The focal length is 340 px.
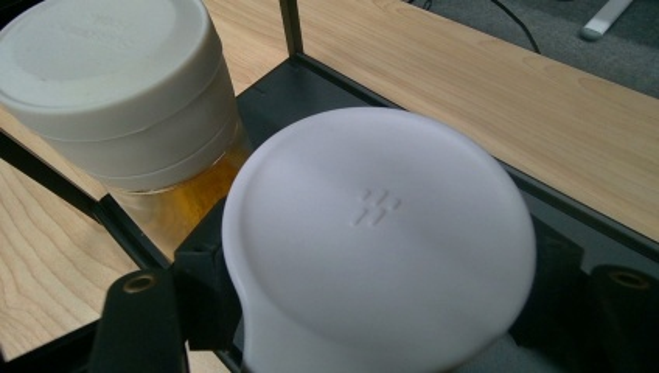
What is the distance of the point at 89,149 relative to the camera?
85 millimetres

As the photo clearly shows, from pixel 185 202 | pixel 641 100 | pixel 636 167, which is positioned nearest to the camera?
pixel 185 202

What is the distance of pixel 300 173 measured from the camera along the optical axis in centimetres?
6.4

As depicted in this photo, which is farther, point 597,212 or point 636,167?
point 636,167

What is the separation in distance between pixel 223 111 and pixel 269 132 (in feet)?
0.48

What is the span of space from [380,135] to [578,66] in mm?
1489

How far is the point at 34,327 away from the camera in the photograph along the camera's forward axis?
0.20 metres

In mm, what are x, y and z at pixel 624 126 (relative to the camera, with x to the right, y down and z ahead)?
(226, -47, 256)

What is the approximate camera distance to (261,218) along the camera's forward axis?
6.0cm

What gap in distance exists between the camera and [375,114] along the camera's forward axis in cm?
7.2

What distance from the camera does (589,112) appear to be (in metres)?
0.27

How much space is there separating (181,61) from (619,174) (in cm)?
28.5

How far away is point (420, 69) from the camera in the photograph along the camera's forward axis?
30.1cm

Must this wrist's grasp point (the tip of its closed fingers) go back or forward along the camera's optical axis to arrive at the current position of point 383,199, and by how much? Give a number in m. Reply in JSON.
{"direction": "back", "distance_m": 0.051}

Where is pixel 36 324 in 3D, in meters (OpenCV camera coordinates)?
(-0.172, 0.080, 0.198)

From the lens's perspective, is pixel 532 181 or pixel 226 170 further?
pixel 532 181

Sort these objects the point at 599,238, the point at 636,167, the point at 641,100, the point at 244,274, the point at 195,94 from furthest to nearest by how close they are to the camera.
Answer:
the point at 641,100 > the point at 636,167 > the point at 599,238 > the point at 195,94 > the point at 244,274

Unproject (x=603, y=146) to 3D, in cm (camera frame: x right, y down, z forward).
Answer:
(20.4, -3.0, 24.7)

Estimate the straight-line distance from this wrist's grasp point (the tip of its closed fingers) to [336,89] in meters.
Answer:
0.18

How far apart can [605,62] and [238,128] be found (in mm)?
1539

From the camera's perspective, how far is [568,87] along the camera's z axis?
0.28 m

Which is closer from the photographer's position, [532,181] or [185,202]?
[185,202]

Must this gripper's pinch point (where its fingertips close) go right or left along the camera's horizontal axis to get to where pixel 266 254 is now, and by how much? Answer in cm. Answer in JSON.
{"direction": "left", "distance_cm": 1.9}

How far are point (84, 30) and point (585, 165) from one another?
291 mm

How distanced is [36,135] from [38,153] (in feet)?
0.07

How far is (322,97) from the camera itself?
10.50 inches

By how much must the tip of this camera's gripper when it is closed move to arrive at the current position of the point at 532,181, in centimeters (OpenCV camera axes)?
(12.1, -1.2, 10.2)
